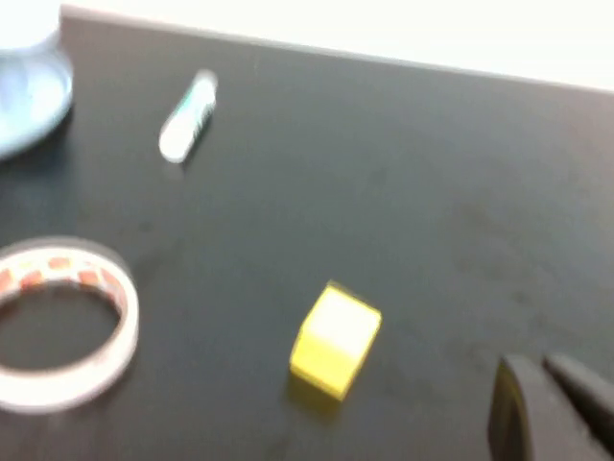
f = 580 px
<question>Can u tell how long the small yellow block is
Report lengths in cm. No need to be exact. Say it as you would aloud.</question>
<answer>six centimetres</answer>
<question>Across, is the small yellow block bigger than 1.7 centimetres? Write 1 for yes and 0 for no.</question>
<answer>1</answer>
